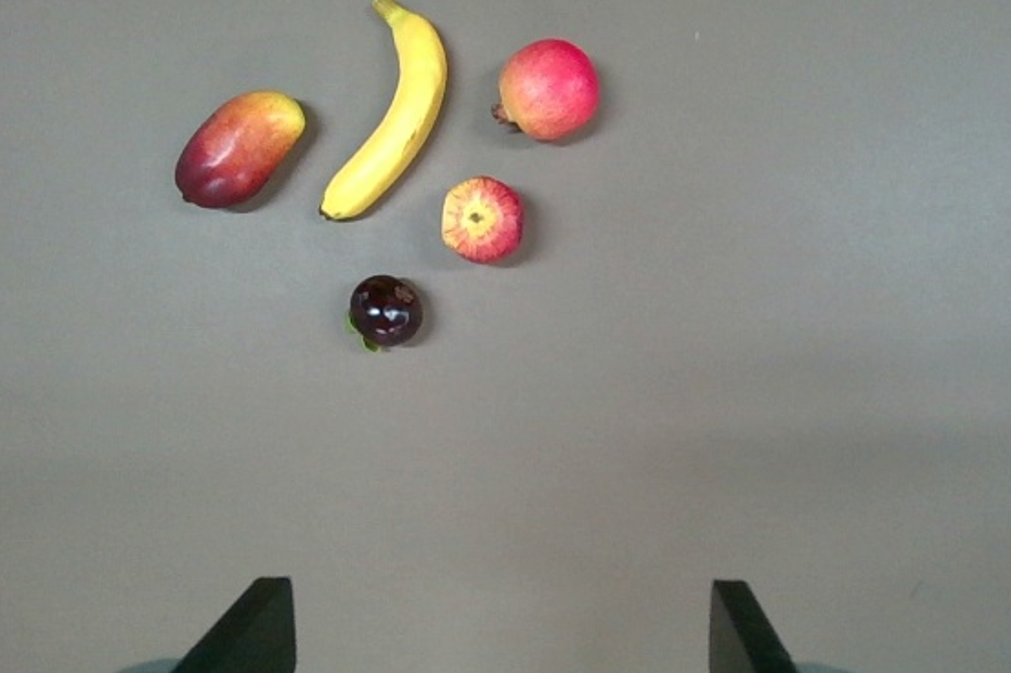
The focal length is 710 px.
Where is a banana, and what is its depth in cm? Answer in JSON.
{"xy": [400, 135], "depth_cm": 57.8}
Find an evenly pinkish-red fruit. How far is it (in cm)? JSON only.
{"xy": [550, 90], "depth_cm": 53.8}
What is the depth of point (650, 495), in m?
0.638
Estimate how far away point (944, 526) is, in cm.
62.9
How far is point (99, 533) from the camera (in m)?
0.661
